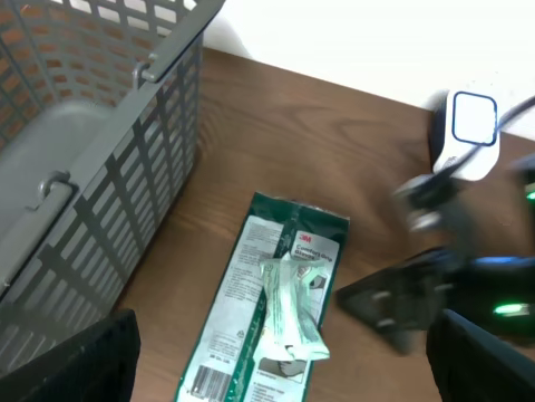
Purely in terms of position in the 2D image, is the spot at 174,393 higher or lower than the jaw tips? lower
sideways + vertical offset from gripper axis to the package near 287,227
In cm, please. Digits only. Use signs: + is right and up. 0.8, -17.9
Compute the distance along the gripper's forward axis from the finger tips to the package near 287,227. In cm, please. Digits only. 36.0
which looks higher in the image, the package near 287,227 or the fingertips the package near 287,227
